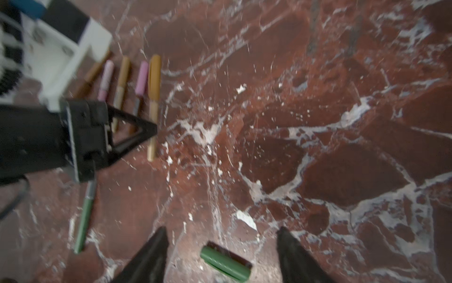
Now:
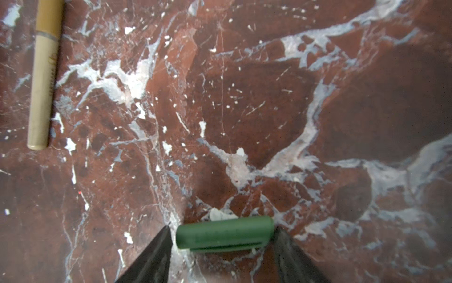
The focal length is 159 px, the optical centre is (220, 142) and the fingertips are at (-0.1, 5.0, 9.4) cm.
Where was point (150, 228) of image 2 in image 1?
[203, 214]
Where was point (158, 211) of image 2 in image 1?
[209, 205]
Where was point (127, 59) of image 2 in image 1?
[207, 123]
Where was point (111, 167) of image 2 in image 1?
[188, 176]
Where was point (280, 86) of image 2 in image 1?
[284, 152]
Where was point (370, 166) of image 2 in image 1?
[329, 206]
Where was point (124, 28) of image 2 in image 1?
[208, 107]
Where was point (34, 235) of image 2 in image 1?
[141, 204]
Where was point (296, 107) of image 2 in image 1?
[291, 165]
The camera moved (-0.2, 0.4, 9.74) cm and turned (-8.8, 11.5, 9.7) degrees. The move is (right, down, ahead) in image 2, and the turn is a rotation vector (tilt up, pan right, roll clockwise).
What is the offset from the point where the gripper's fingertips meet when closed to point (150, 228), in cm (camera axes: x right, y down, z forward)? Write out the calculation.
Match in image 1: (203, 214)
Lens distortion: small, but non-square pixels can throw off triangulation
Estimated depth ~ 11.2 cm
Right of the camera ~ -4.9 cm
Down from the camera ~ 5.6 cm
From the fingertips = (right, down, depth) - fingertips = (-4.9, 5.6, 11.2) - (-0.1, 5.0, 9.4) = (-4.8, 0.6, 1.8) cm
Between the fingers? maybe
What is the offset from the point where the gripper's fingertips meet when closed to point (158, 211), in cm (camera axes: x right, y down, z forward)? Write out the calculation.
Match in image 1: (209, 205)
Lens distortion: small
Corrected for the turn = (209, 205) rotated by (8.8, -11.5, -9.7) degrees = (186, 183)
Parallax in x = 186 - 158 = 28 px
Pixels from centre = 186 - 220 = -34 px
Depth = (focal length * move right - pixels from centre * move ahead) / parallax = (159 * (-0.2) - (-34) * 9.74) / 28 = (-31.8 - (-331.16)) / 28 = 299.36 / 28 = 10.7 cm
Right of the camera ~ -4.1 cm
Down from the camera ~ 4.3 cm
From the fingertips = (right, down, depth) - fingertips = (-4.1, 4.3, 10.7) - (-0.1, 5.0, 9.4) = (-4.0, -0.7, 1.3) cm
Between the fingers? no
